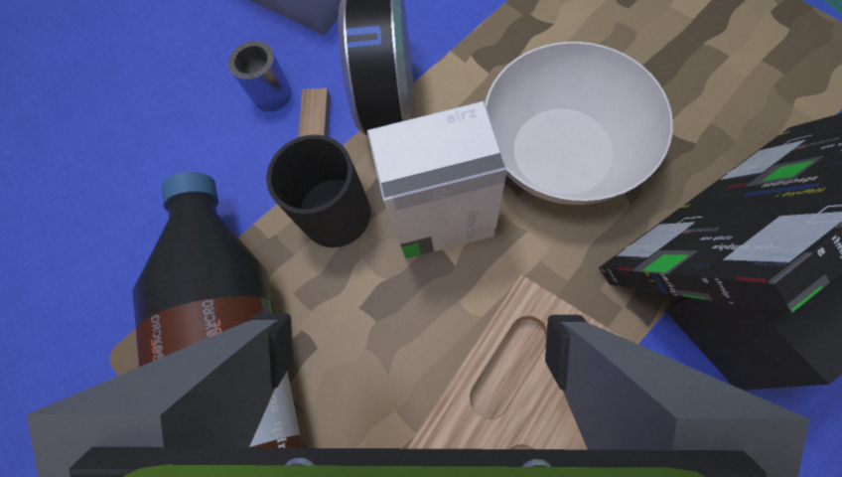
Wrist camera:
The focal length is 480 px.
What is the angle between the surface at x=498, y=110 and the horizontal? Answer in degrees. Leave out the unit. 63
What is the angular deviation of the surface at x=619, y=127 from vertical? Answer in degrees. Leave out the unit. 38
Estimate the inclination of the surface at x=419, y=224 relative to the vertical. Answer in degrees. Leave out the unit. 0
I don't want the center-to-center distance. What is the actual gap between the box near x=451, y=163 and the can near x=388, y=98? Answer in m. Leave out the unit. 0.032
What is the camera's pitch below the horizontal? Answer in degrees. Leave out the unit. 70
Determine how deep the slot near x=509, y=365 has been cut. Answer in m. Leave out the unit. 0.010
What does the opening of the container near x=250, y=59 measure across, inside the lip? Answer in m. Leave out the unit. 0.022
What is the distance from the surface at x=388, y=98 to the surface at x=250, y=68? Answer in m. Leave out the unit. 0.128
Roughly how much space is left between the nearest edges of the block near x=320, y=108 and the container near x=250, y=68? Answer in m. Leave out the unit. 0.012
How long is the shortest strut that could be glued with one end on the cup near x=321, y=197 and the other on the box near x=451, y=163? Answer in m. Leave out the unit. 0.014
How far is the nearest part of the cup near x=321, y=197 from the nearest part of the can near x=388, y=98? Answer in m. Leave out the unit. 0.022
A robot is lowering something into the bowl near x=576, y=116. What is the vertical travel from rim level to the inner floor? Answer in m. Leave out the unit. 0.039
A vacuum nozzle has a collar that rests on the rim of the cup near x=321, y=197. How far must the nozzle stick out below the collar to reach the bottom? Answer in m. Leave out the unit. 0.050
